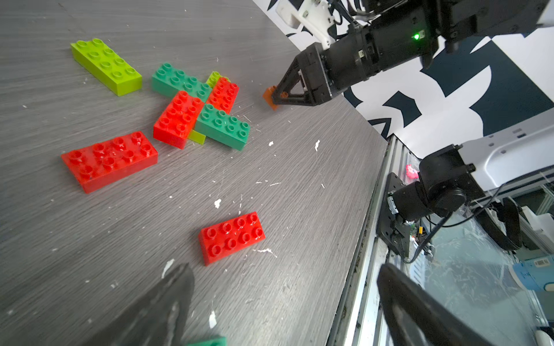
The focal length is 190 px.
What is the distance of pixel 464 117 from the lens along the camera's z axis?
554mm

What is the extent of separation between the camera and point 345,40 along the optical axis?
0.244m

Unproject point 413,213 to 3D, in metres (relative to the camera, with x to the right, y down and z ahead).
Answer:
(0.259, 0.087, 0.380)

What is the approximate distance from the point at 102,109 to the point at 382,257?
0.443 m

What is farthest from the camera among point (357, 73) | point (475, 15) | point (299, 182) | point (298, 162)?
point (298, 162)

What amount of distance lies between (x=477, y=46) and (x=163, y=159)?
0.722 m

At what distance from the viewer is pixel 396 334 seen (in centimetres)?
8.1

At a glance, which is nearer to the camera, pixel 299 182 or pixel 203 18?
pixel 299 182

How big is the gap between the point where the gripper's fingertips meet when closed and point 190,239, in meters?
0.142

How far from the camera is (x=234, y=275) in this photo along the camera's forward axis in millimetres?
203

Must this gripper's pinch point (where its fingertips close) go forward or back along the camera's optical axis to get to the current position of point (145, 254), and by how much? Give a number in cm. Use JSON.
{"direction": "forward", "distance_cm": 7.9}

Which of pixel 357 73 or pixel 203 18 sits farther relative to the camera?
pixel 203 18

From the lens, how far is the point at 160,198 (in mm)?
203

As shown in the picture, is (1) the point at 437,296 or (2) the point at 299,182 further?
(1) the point at 437,296

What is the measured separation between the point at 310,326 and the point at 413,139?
63.5cm

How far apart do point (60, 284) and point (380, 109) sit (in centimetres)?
74.4

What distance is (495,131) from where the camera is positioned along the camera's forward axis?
1.767 feet

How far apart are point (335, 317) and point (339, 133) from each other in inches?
13.98

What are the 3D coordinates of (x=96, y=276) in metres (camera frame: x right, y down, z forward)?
(-0.146, 0.081, 0.152)

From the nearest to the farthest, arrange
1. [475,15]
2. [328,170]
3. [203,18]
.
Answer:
1. [475,15]
2. [328,170]
3. [203,18]

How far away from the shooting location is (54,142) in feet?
0.595

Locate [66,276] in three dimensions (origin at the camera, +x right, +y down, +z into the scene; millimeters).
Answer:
(-161, 77, 144)

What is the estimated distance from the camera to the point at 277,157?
0.326 m

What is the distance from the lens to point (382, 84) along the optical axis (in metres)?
0.608

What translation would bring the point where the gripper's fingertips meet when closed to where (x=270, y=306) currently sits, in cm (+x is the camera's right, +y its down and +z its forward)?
(-1.3, 8.9, 11.0)

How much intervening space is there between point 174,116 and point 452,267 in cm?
59.9

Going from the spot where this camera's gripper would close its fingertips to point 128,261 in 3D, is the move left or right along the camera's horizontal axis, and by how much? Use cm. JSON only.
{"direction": "left", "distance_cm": 13.2}
